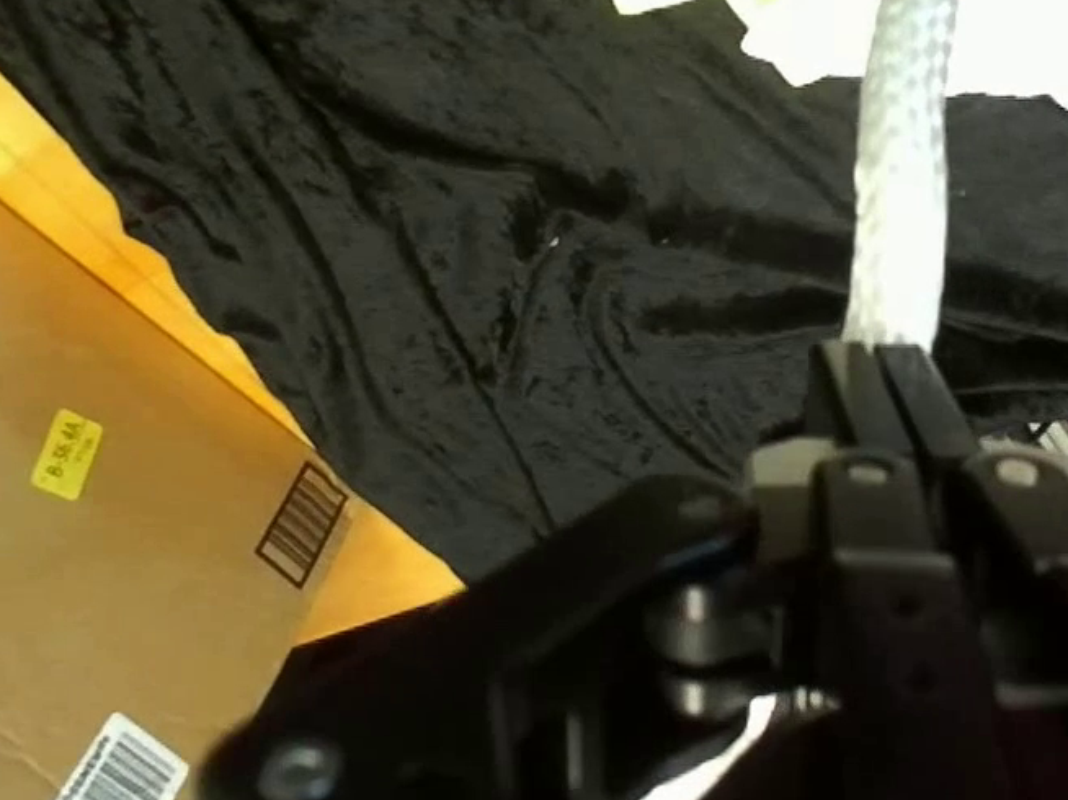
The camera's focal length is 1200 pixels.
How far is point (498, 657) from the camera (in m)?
0.10
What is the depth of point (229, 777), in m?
0.08
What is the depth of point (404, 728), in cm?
8.9
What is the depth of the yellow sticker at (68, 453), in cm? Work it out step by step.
Physical span ≈ 4.4 cm
Edges: (52, 494), (83, 418)
Apparent span = √((83 - 52)² + (494 - 418)²) = 82 px
Depth = focal length · physical span / apparent span = 1200 · 4.4 / 82 = 64.4 cm
